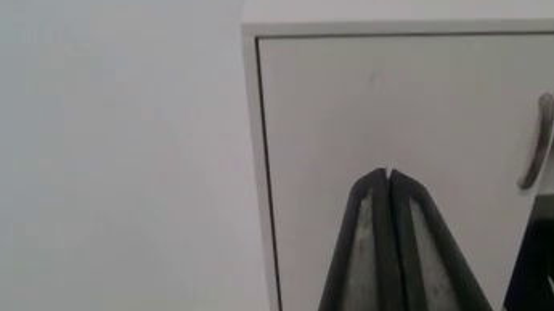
Pick the nearer of pixel (519, 266) and pixel (535, 172).
A. pixel (519, 266) B. pixel (535, 172)
B
Am I right that pixel (392, 79) is closer to the camera than pixel (39, 15), or not?
A. Yes B. No
A
Guess how far pixel (365, 127) is from the lens.
A. 0.365 m B. 0.229 m C. 0.929 m D. 0.582 m
A
What's the distance between pixel (392, 79) and pixel (519, 266)?
A. 0.112 m B. 0.404 m C. 0.213 m D. 0.769 m
B
Need to know the nearer one: pixel (154, 215) or pixel (439, 63).
A. pixel (439, 63) B. pixel (154, 215)
A
